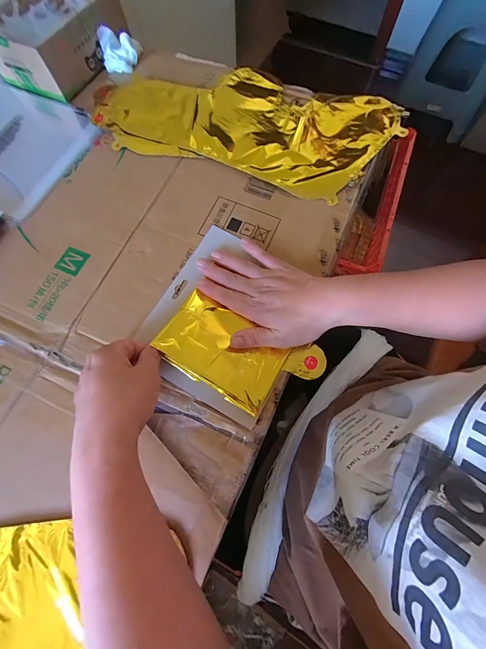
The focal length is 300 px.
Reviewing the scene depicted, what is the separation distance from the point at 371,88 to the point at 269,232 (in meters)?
1.83

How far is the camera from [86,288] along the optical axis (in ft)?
1.17

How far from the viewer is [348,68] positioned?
1542 millimetres

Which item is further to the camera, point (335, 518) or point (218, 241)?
point (218, 241)

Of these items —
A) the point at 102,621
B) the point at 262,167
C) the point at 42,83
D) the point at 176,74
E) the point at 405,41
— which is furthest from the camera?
the point at 405,41

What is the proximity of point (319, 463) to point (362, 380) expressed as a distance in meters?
0.17

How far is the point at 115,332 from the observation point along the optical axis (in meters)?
0.34

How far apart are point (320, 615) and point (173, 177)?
0.55 meters

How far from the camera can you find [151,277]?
14.32 inches

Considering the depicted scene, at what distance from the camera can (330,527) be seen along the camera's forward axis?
11.17 inches

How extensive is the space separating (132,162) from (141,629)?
486 mm

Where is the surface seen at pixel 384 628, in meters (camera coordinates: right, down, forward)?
(0.083, 0.179, 0.176)

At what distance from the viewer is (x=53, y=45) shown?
428 millimetres

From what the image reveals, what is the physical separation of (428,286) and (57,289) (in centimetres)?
41.3

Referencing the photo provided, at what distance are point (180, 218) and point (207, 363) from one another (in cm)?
19.9

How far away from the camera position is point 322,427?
405mm

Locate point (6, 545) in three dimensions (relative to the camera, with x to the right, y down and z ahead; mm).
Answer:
(-214, 200, 270)

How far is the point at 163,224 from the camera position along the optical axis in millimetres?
389

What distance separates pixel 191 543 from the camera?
0.899 ft

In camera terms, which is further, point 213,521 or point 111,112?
point 111,112

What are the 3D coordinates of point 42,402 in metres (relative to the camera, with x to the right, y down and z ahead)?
(-0.212, 0.082, 0.317)

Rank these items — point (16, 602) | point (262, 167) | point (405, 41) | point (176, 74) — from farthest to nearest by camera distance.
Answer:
point (405, 41)
point (176, 74)
point (262, 167)
point (16, 602)

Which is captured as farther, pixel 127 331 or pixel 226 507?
pixel 127 331
